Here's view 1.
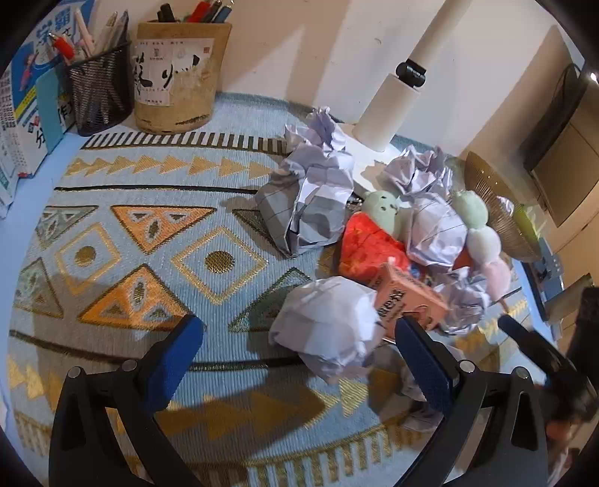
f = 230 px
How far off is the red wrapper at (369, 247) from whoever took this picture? roughly 5.6 inches
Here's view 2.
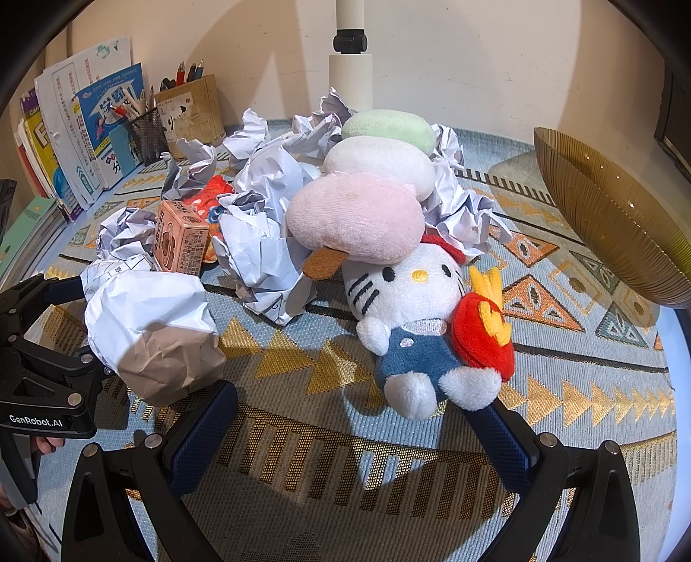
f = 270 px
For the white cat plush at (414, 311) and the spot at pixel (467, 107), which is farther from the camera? the spot at pixel (467, 107)
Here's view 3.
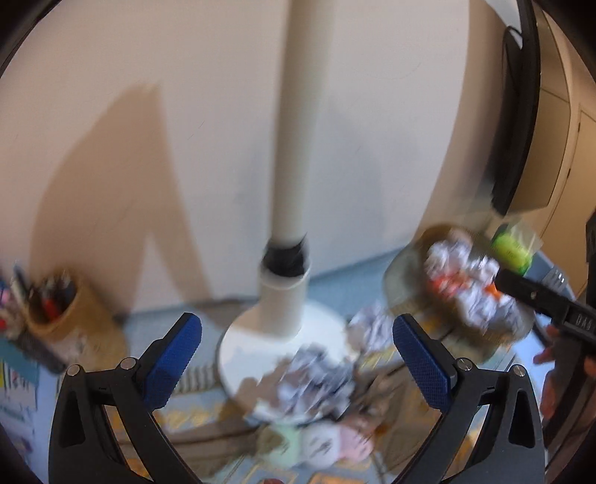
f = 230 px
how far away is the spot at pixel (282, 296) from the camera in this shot roughly 7.0 inches
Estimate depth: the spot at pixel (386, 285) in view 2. roughly 4.2 inches
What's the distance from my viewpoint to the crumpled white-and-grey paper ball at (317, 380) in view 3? roughly 6.6 inches
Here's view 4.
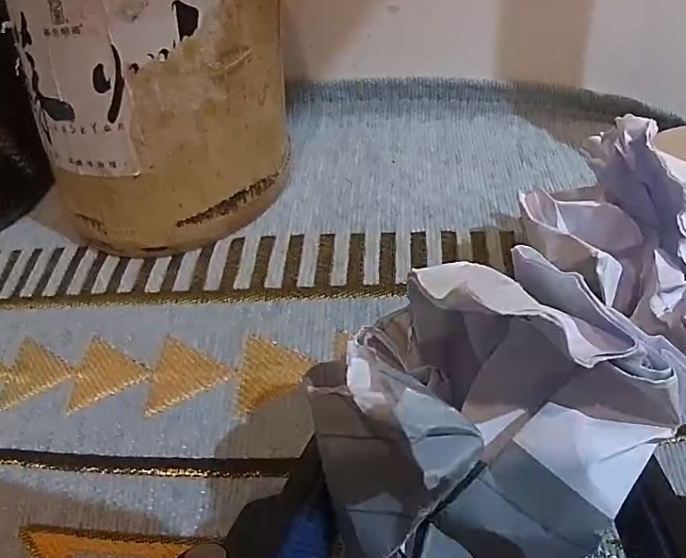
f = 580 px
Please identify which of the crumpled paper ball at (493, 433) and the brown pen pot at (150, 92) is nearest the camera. the crumpled paper ball
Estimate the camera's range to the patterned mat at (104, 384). roughly 6.0 inches
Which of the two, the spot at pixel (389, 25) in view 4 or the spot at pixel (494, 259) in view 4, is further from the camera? the spot at pixel (389, 25) in view 4
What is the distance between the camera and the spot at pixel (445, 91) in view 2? roughly 9.4 inches
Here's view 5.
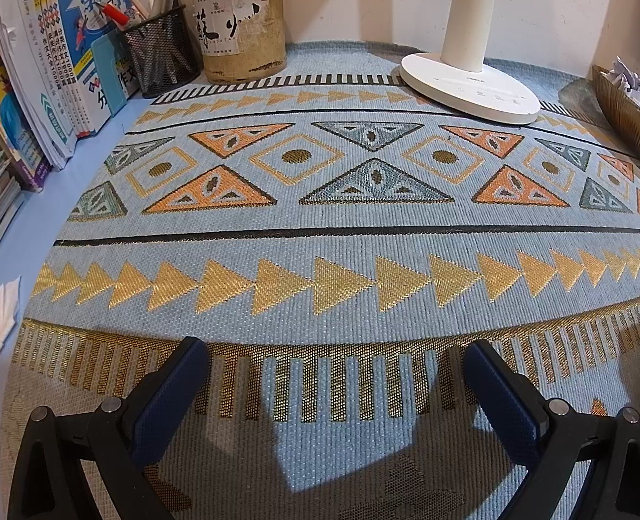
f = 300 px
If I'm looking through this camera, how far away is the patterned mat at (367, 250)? roughly 5.4 inches
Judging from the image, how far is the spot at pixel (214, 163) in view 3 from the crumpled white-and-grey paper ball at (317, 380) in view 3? roughly 7.7 inches
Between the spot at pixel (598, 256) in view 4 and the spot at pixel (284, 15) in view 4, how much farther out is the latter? roughly 3.4 inches
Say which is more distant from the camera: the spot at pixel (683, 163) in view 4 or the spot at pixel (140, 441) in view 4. the spot at pixel (683, 163) in view 4
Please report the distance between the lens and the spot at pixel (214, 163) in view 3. roughly 6.4 inches
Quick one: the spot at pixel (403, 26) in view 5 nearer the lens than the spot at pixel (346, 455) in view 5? nope
